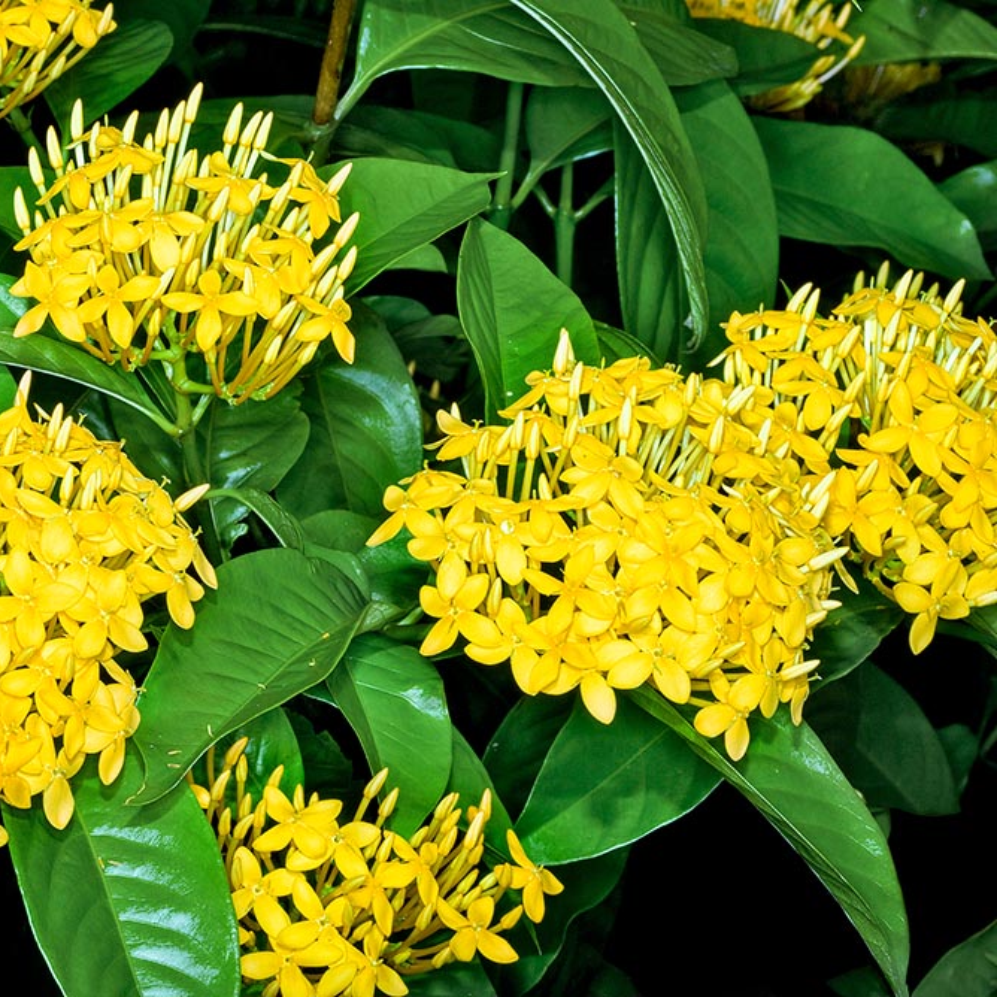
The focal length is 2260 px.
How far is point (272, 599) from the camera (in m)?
0.485
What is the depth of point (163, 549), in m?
0.460
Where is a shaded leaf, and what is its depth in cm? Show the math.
Location: (241, 655)
Endpoints: (136, 796), (330, 566)
Span in the image = √((330 - 136)² + (796 - 566)²) = 301 px
Actual span ≈ 6.3 cm
Depth = focal length · actual span / span in the image = 2260 · 6.3 / 301 = 47.3 cm
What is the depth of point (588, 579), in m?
0.455
